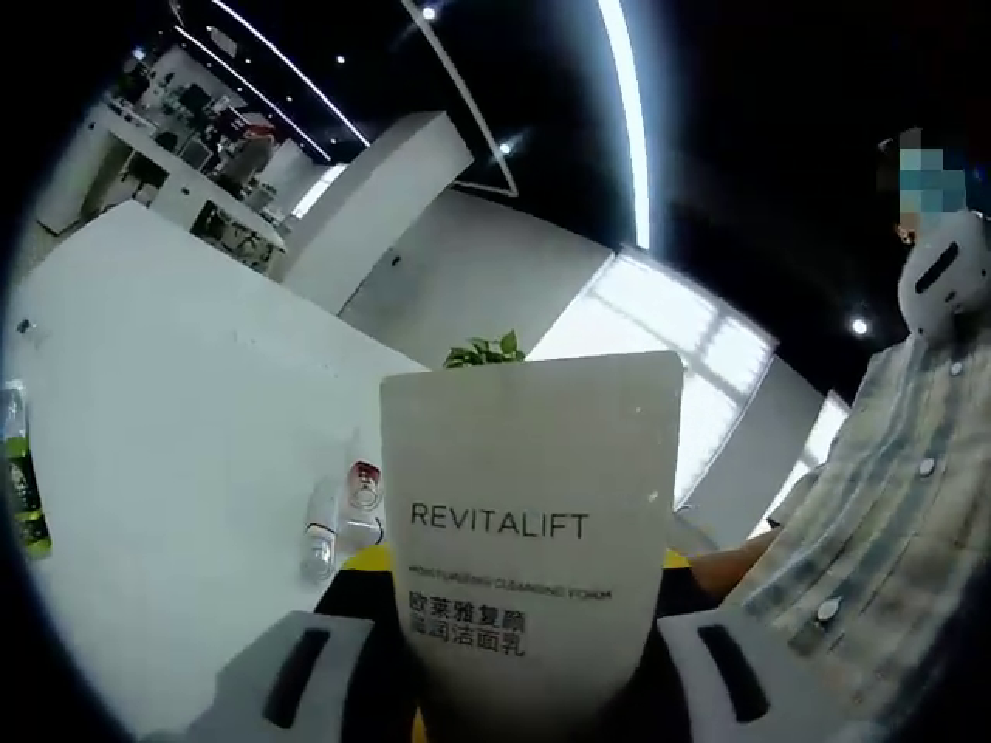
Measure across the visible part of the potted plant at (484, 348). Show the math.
Physical size ~ 27.6 cm
Edges: (448, 352), (517, 345)
Apparent size = sqrt((517 - 448)**2 + (352 - 345)**2) = 69 px
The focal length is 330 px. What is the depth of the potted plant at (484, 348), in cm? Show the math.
Depth = focal length * physical size / apparent size = 330 * 27.6 / 69 = 132.0 cm
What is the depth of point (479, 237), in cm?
325.5
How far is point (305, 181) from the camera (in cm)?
426.2
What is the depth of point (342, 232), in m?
2.243
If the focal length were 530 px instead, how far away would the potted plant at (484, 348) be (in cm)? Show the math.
Depth = focal length * physical size / apparent size = 530 * 27.6 / 69 = 212.0 cm
